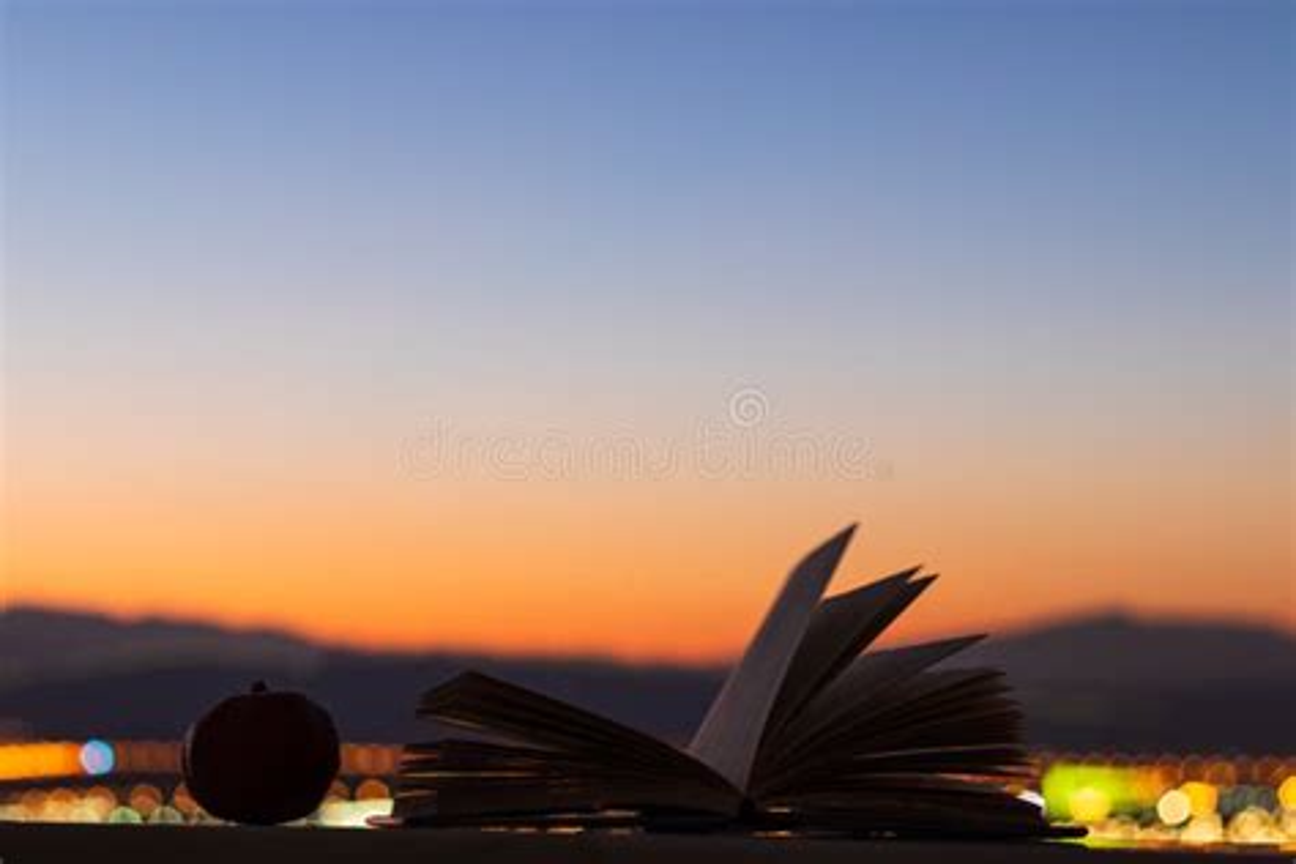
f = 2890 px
Check the length of the open book. In cm, please. Number only.
28
Does the round fruit silhouette seen at (261,758) surpass 5 centimetres in width?
yes
Depth reading at the round fruit silhouette seen at (261,758)? In cm, please. Number only.
134
So how far is the round fruit silhouette seen at (261,758) from the open book seen at (750,736)? In cm, please. Number only.
24
